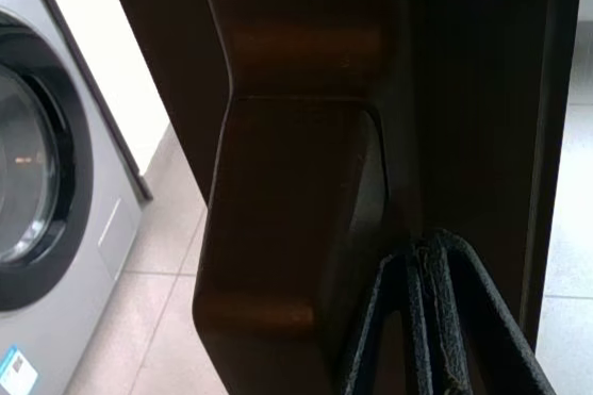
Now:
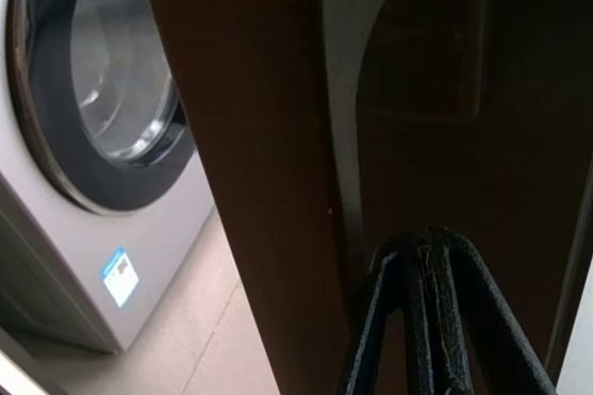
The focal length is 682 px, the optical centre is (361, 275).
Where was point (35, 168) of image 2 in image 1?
out of view
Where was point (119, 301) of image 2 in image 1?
out of view
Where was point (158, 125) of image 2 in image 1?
[39, 224]
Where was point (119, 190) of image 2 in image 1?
[2, 291]
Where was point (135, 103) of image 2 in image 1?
[15, 205]
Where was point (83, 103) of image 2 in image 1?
out of view
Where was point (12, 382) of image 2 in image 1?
out of view
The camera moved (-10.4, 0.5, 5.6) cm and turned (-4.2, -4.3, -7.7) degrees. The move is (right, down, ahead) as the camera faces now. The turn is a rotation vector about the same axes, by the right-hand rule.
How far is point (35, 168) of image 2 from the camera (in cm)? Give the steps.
In image 1: out of view, so can't triangulate
Depth ≈ 90.7 cm
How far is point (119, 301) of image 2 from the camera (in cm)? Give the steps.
In image 1: out of view, so can't triangulate
Depth ≈ 116.5 cm
